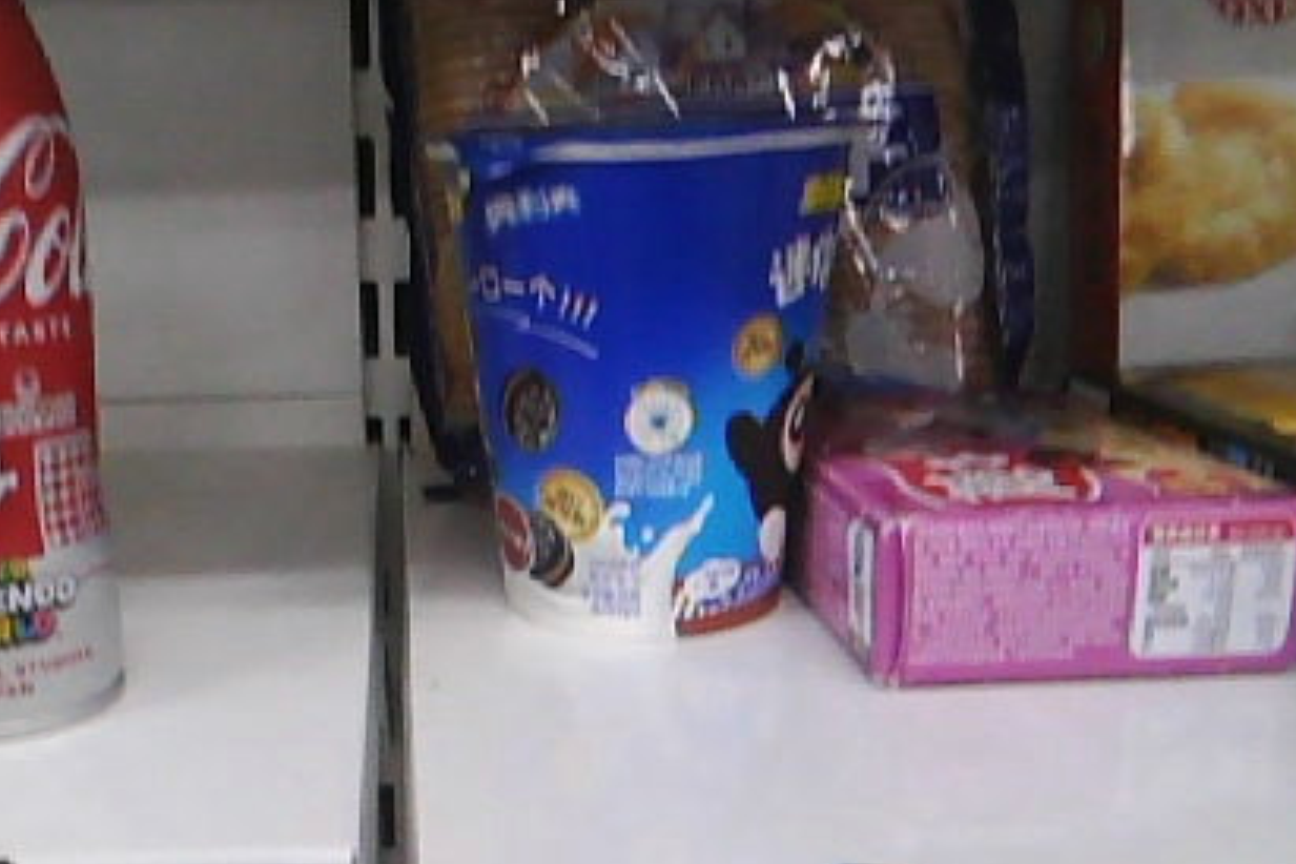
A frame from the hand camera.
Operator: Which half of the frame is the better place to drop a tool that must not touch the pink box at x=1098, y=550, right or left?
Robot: left
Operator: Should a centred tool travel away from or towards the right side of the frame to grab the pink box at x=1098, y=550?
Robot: towards
